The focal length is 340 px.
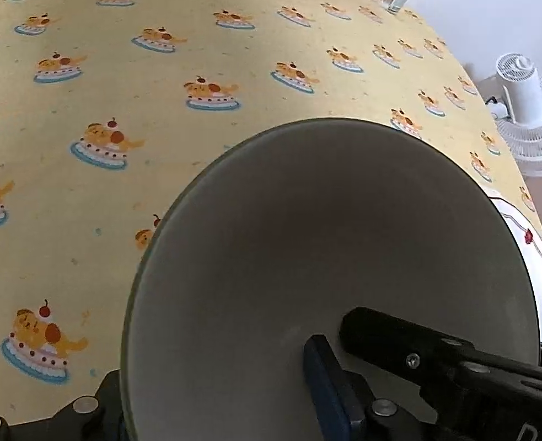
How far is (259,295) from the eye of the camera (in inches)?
4.31

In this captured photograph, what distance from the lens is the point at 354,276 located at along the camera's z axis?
12.3 cm

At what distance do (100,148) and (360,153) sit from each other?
15.0 cm

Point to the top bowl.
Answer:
(331, 253)

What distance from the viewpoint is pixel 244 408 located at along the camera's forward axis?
9.4 centimetres

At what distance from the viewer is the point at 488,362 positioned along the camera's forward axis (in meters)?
0.072

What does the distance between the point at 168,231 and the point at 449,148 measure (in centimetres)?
33.3

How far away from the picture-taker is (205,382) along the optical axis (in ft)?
0.285

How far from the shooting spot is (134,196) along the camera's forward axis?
172 millimetres

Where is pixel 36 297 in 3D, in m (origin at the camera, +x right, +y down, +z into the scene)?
(-0.111, 0.035, 0.131)

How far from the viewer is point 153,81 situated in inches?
8.38

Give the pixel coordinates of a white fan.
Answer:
(534, 126)

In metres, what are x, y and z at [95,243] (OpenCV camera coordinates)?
(-0.087, 0.010, 0.153)

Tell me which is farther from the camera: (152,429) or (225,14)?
(225,14)

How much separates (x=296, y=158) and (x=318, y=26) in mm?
315

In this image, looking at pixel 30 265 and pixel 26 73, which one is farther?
pixel 26 73

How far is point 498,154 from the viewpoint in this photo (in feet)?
1.221

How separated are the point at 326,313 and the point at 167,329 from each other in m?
0.071
